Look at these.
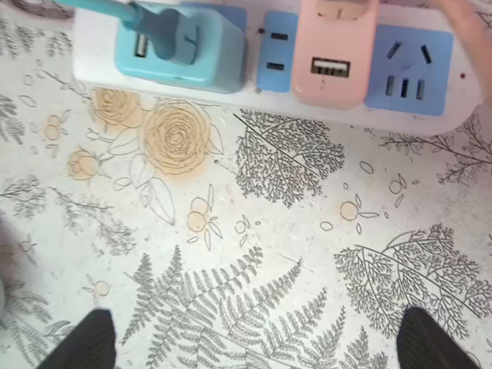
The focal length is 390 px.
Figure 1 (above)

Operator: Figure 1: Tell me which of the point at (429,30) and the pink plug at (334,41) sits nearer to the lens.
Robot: the pink plug at (334,41)
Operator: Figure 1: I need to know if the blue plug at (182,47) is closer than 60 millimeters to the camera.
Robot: no
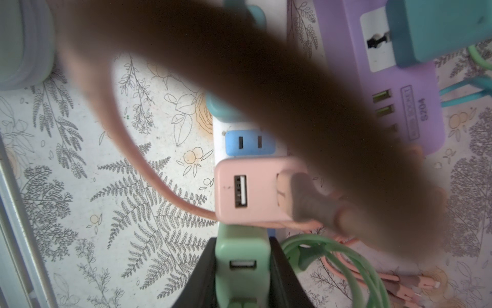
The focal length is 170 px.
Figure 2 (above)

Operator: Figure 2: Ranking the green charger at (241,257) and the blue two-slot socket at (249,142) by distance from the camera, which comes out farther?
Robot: the blue two-slot socket
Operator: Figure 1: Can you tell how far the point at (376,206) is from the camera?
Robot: 202 millimeters
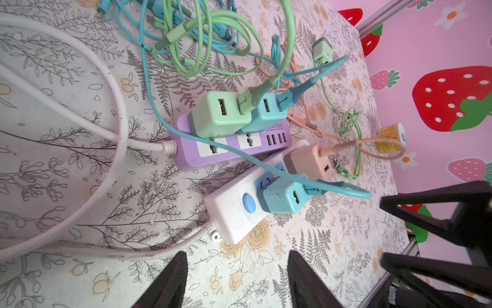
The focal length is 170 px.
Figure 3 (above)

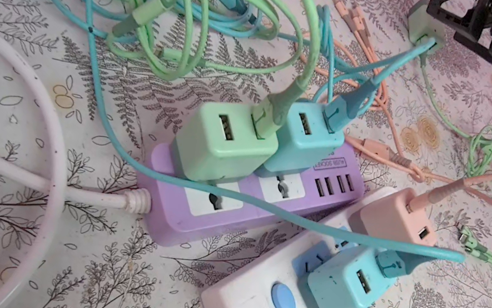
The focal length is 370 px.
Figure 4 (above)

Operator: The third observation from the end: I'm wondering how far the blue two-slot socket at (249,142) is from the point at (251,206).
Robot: 51 millimeters
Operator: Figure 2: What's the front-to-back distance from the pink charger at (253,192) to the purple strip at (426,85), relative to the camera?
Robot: 40 millimeters
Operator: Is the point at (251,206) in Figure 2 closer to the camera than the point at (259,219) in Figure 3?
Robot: yes
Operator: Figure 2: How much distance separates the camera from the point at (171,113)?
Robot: 142 millimeters
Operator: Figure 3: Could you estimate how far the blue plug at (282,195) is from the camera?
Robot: 167 millimeters
